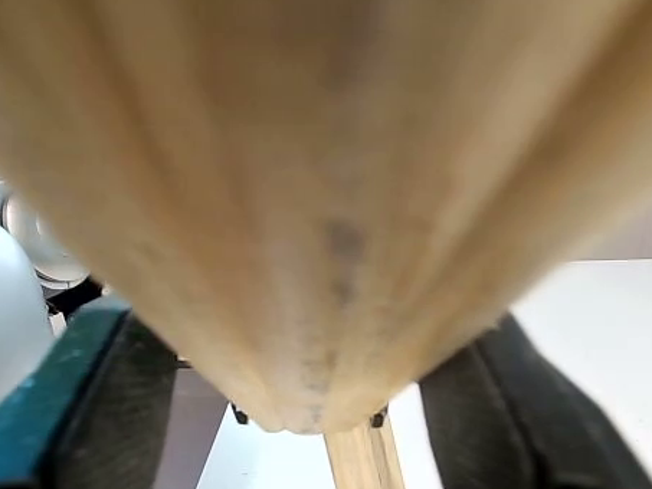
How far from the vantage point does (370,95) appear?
0.040 m

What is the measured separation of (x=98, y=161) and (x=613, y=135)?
51 mm

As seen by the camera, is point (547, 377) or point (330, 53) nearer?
point (330, 53)

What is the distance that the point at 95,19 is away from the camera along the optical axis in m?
0.036

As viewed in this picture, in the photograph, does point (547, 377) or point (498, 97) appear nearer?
point (498, 97)

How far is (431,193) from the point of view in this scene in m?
0.048

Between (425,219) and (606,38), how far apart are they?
0.023 meters

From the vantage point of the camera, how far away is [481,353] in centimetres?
6.5

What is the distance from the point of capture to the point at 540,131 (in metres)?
0.045

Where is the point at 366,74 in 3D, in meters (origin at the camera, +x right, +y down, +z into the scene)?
(0.004, -0.015, 0.039)

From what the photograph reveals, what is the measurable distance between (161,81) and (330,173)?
0.018 m

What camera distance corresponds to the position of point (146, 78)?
0.127 ft

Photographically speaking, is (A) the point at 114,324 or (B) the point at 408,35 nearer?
(B) the point at 408,35

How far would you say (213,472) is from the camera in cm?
42.8

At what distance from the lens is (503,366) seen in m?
0.063

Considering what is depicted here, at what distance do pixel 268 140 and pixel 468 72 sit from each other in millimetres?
19

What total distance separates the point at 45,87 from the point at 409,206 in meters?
0.037

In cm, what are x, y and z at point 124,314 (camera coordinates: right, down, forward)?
(-3.3, 1.2, 7.1)

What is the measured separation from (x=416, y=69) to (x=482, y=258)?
2.8 cm

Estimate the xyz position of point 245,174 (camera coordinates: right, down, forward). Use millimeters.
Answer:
(-8, -7, 45)

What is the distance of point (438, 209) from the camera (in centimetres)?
5.0
